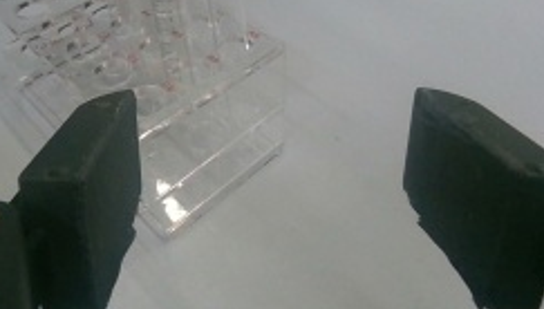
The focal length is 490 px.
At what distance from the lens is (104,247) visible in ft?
0.264

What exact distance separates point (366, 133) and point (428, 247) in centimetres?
7.2

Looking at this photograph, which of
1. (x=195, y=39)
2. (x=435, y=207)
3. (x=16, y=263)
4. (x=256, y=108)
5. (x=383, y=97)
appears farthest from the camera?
(x=383, y=97)

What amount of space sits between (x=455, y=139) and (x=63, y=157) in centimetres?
6.5

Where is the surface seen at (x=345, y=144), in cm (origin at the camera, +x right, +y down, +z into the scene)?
(4.0, -0.6, 26.7)

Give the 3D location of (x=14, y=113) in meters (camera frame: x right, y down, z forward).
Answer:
(-0.154, -0.025, 0.281)

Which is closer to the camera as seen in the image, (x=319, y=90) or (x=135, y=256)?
(x=135, y=256)

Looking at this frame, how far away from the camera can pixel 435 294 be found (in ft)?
0.704

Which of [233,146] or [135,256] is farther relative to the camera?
[233,146]

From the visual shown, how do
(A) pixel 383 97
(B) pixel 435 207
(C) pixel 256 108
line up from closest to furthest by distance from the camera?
(B) pixel 435 207 → (C) pixel 256 108 → (A) pixel 383 97

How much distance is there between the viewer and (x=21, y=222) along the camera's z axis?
0.232 feet

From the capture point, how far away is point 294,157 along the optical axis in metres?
0.261

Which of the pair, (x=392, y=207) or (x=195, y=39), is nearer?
(x=195, y=39)

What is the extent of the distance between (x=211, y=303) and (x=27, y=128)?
153mm

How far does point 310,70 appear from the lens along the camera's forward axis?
11.99 inches

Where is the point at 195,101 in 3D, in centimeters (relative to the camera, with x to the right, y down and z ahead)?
(-3.0, -2.1, 18.7)

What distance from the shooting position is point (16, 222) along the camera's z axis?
2.72 inches

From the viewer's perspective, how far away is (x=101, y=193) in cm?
8.0

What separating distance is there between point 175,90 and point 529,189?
145mm

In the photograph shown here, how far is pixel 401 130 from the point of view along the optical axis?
0.898ft

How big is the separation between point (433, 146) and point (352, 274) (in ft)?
0.458

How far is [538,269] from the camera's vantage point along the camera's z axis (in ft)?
0.254

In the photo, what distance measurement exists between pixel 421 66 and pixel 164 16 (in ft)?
0.549
